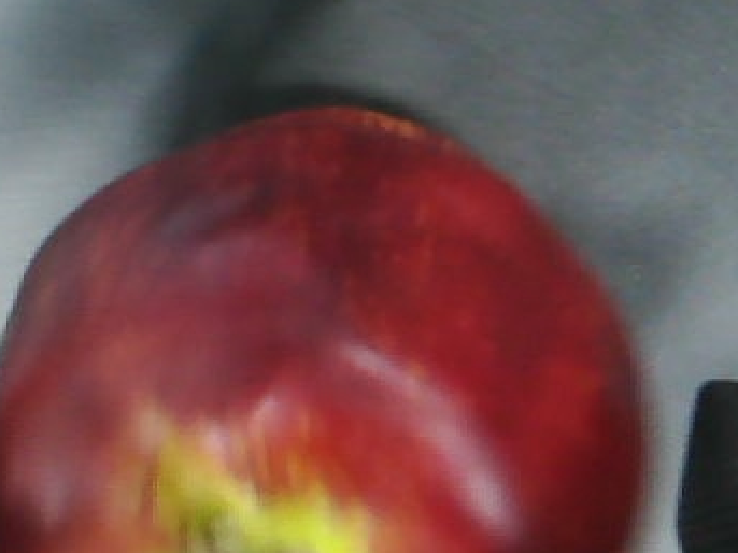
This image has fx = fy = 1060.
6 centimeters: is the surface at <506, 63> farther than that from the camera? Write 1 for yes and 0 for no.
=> 1
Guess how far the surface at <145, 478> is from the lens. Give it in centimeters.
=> approximately 10.2 centimeters
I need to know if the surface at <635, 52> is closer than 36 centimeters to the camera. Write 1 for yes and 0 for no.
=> 1
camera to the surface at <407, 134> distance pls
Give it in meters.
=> approximately 0.131 meters
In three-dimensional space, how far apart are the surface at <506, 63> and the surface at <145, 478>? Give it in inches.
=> approximately 3.5 inches
